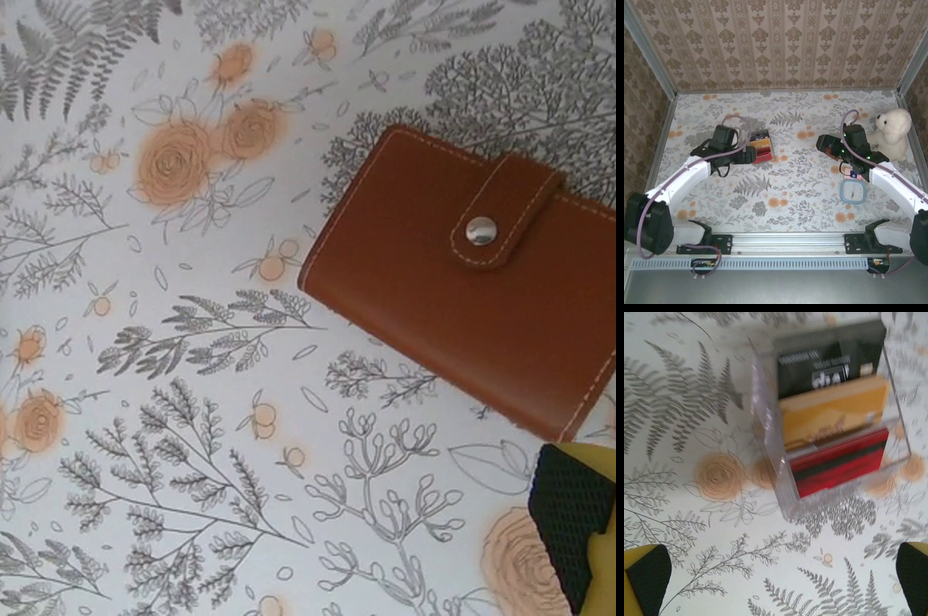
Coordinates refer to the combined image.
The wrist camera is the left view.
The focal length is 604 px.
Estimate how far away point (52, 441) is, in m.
0.28
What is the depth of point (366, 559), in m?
0.21
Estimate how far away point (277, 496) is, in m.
0.23
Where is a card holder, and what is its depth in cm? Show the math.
Location: (492, 281)
Edges: (427, 366), (549, 168)
Span in the image = √((549 − 427)² + (366 − 168)²) = 233 px
Physical span ≈ 7.8 cm
Depth = focal length × physical span ÷ span in the image = 604 × 7.8 ÷ 233 = 20.2 cm
